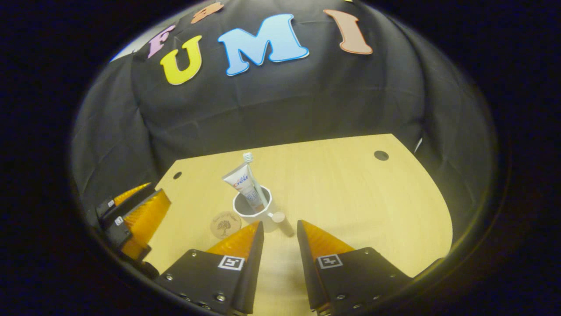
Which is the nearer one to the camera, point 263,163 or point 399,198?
point 399,198

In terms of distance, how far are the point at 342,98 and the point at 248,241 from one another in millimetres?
600

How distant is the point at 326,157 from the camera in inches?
18.12

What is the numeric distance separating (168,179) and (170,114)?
0.416m

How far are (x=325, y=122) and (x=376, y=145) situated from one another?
0.242 m

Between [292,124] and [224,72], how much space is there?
412 mm

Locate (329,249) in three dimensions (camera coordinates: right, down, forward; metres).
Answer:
(0.037, 0.076, 0.083)

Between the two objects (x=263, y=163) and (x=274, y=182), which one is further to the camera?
(x=263, y=163)

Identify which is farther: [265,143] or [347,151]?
[265,143]

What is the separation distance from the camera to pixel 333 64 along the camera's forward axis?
38.9 cm

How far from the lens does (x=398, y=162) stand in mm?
345

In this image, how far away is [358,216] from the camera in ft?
0.867

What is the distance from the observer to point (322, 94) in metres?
0.481

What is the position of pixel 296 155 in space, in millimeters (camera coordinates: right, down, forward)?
(54, -27, 508)

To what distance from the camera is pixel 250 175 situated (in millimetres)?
237

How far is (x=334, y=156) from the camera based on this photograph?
0.455m

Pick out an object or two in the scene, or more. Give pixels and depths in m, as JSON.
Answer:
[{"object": "coaster", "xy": [225, 224], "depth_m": 0.315}, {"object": "desk", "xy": [350, 197], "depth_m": 0.311}, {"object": "stub handle", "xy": [281, 221], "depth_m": 0.201}, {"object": "toothpaste tube", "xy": [243, 184], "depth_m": 0.232}]

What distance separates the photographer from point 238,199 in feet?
0.873
